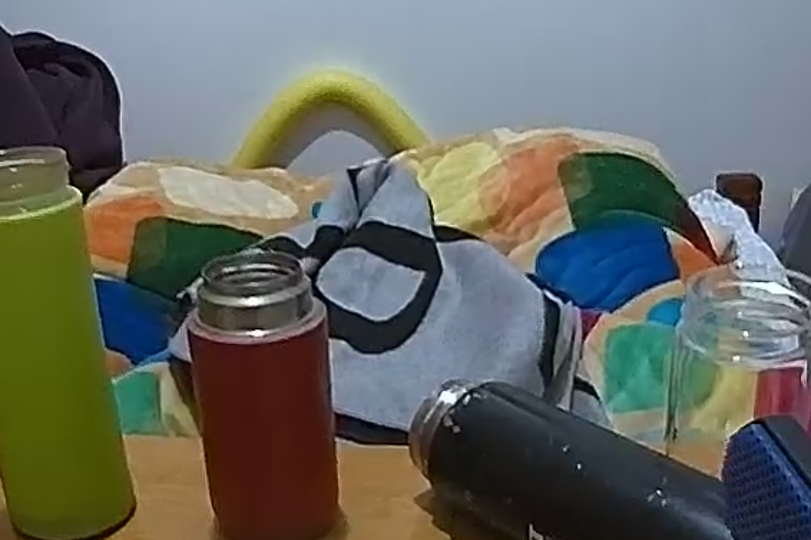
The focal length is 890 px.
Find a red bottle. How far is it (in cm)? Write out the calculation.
Position in the image: (257, 328)
Endpoints: (196, 405), (330, 395)
Size in pixels = √((330 - 196)² + (405 - 395)²) = 134 px
Physical size ≈ 5.8 cm
Distance from the camera = focal length · physical size / size in pixels = 890 · 5.8 / 134 = 38.5 cm
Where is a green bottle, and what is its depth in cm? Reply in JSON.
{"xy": [17, 218], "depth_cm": 35.0}
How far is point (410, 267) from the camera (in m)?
0.725
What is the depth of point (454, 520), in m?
0.393
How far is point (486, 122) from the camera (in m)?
1.905
